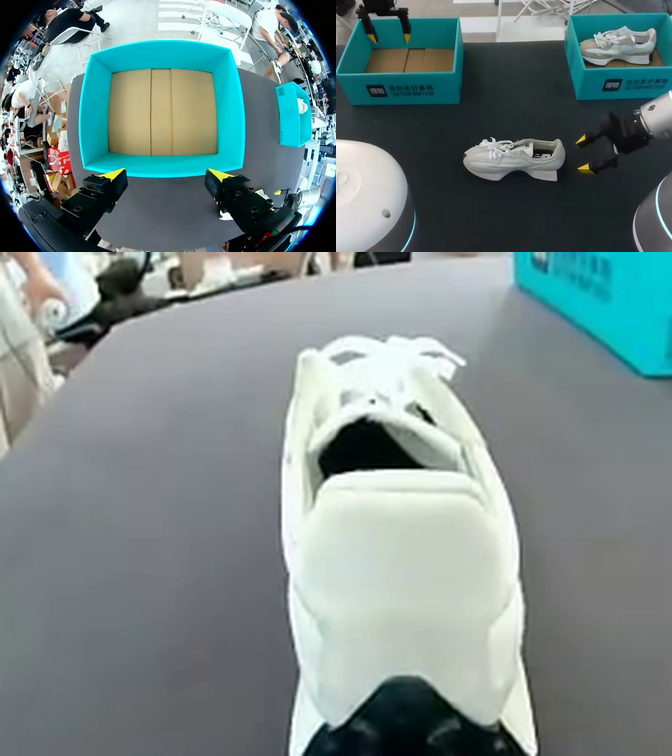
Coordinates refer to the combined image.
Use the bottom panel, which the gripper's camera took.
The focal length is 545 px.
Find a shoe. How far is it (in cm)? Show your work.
Pixel: (396, 576)
Edges: (287, 584), (520, 577)
Apparent size = √((520 - 287)² + (584 - 577)²) = 233 px
Real size ≈ 5.5 cm
Distance from the camera = focal length × real size / apparent size = 545 × 5.5 / 233 = 12.9 cm
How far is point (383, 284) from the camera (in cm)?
72.8
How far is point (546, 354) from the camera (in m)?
0.466
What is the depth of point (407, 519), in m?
0.114
